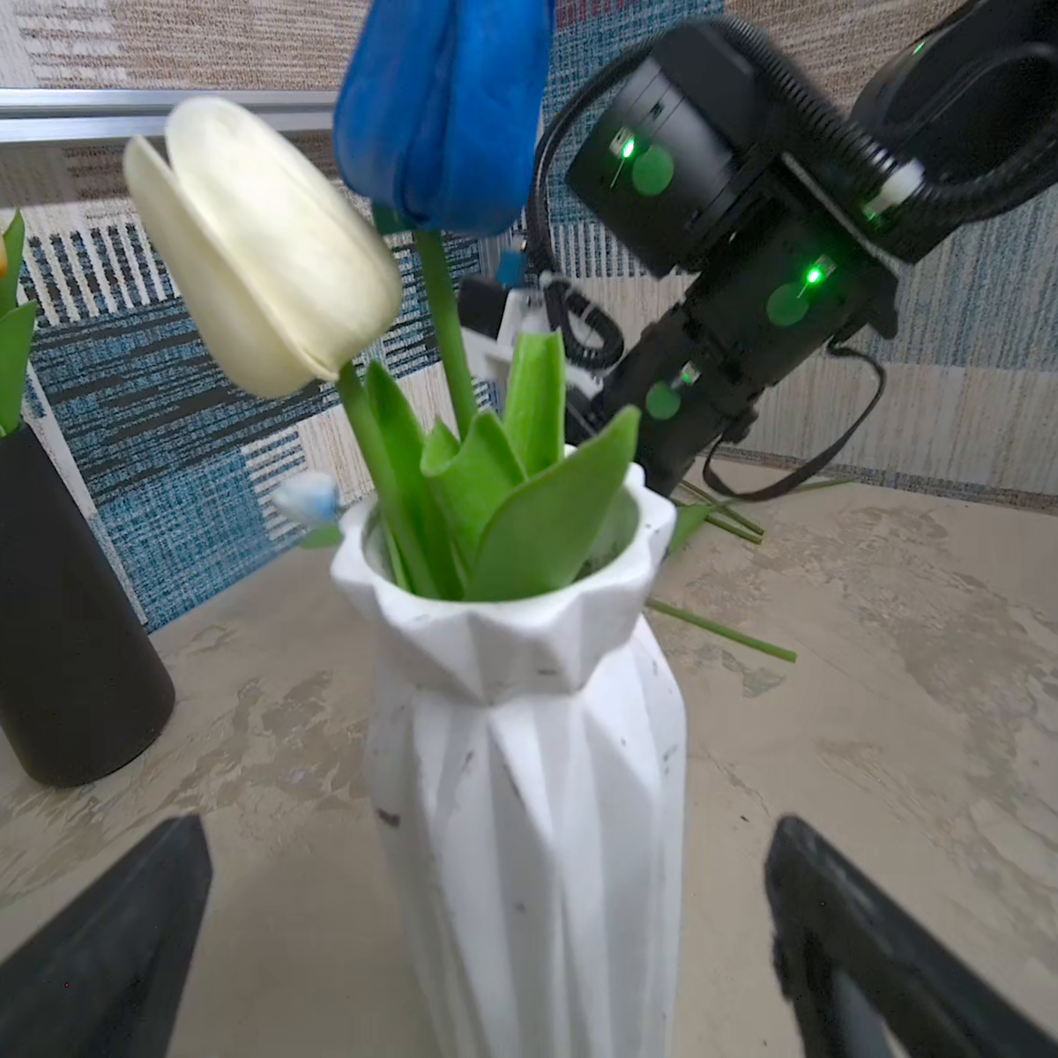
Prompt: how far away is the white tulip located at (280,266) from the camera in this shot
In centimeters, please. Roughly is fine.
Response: 9 centimeters

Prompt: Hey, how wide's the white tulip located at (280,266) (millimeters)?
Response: 28 millimeters

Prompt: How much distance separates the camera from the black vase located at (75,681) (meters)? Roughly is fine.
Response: 0.37 meters

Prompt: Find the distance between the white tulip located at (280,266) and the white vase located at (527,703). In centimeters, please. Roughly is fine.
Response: 8 centimeters

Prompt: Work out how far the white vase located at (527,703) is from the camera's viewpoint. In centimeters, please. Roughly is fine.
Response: 11 centimeters

